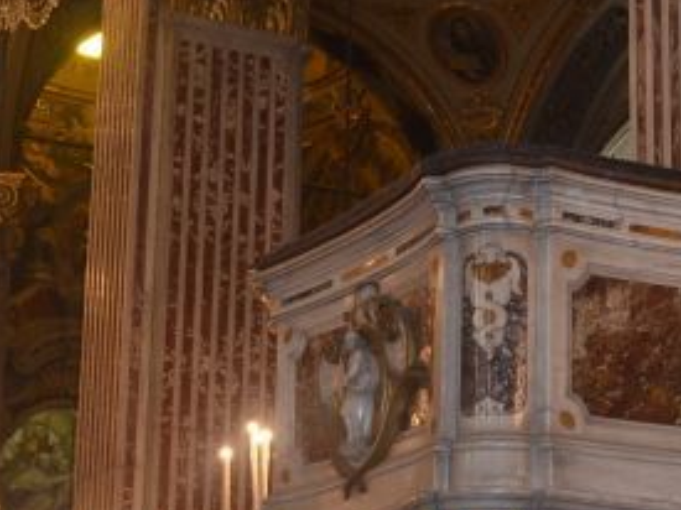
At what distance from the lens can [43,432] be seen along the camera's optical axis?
2245 centimetres

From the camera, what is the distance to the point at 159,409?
1030cm

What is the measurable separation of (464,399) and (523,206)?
58 centimetres

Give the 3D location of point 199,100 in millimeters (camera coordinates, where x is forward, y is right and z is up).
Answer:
(10930, -776, 852)

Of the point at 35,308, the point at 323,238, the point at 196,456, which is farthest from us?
the point at 35,308

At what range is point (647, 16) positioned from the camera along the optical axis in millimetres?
7151

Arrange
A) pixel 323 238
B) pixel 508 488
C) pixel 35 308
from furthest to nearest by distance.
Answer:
pixel 35 308, pixel 323 238, pixel 508 488

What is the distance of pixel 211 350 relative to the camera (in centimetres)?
1048

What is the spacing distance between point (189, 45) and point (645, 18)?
4315 mm

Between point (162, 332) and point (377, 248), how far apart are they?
14.6 feet

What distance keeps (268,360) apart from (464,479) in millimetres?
5101

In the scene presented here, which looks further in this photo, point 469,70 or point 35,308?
point 35,308

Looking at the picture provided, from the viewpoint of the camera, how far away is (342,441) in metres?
6.13

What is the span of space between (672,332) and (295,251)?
4.69 ft

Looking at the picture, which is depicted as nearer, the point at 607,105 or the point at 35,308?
the point at 607,105

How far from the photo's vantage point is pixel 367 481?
19.6 ft

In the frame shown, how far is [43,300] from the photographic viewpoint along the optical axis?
71.9ft

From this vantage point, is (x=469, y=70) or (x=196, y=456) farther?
(x=469, y=70)

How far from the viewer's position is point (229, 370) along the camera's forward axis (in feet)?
34.4

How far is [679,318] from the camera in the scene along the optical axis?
576cm

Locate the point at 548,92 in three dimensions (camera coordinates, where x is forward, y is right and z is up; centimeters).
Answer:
(1789, 189, 148)

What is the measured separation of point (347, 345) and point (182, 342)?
14.3 ft

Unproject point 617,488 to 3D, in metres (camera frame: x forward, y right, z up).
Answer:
(5.51, 0.78, -0.66)
